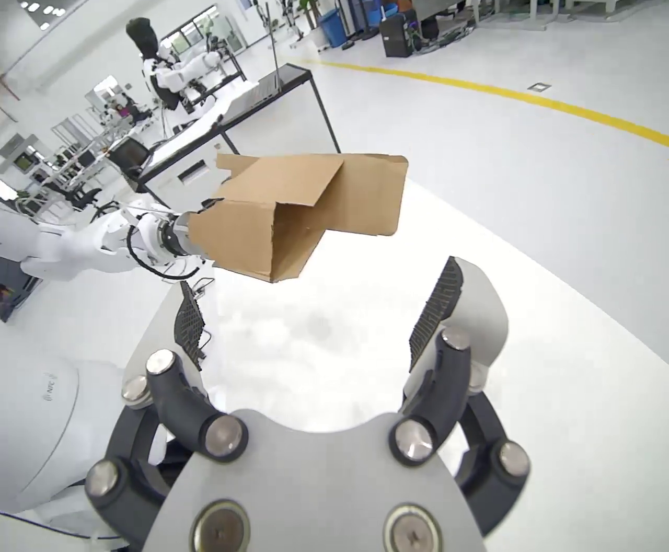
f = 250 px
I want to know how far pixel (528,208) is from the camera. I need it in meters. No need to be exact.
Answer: Its depth is about 1.16 m.
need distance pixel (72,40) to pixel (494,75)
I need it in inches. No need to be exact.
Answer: I get 255 in.
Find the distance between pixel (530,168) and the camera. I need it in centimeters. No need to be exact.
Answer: 127 cm or so.
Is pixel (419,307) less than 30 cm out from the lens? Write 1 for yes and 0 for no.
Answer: 0
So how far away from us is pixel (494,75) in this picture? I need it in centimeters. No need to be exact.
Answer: Looks like 193 cm.
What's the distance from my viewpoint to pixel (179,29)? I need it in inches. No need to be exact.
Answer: Roughly 162 in from the viewpoint.
